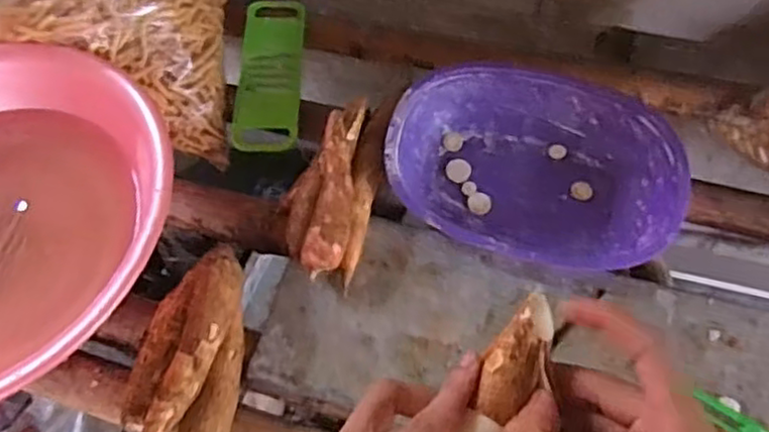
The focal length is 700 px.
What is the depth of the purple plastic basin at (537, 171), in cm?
77.0
